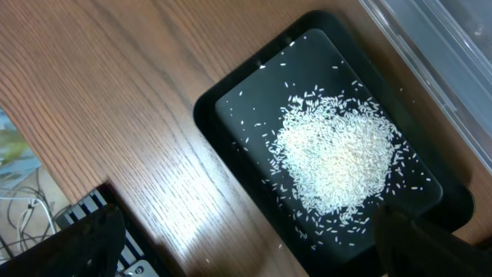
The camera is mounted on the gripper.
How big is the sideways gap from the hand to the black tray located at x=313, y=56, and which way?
right 7.8 cm
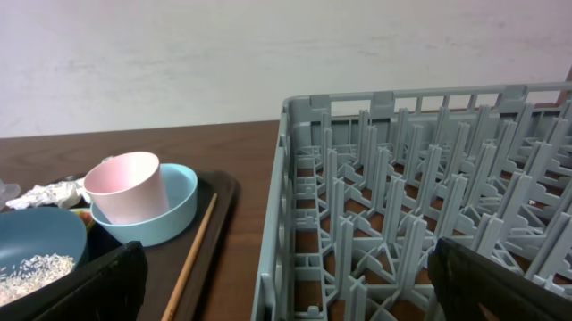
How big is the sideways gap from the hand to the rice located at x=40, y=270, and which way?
left 25.8 cm
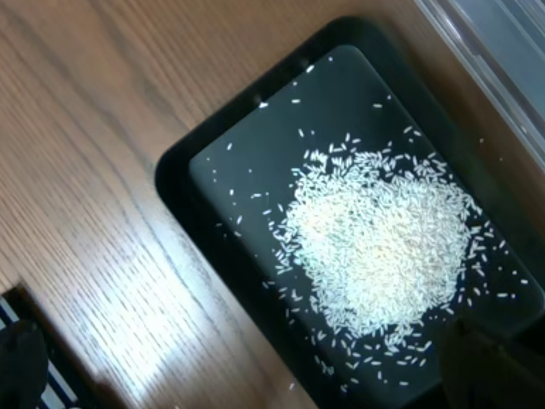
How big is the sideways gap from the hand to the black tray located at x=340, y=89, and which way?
right 7.6 cm
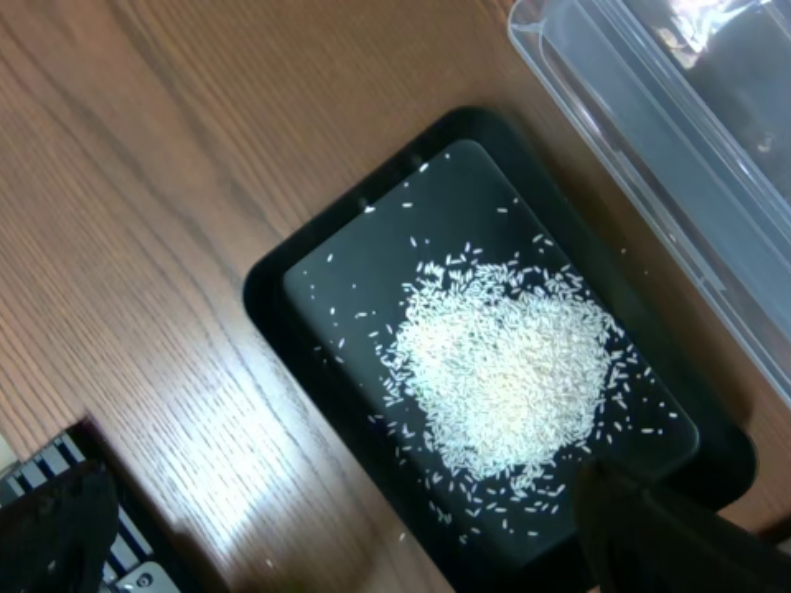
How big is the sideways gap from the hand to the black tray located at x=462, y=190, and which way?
right 7.8 cm
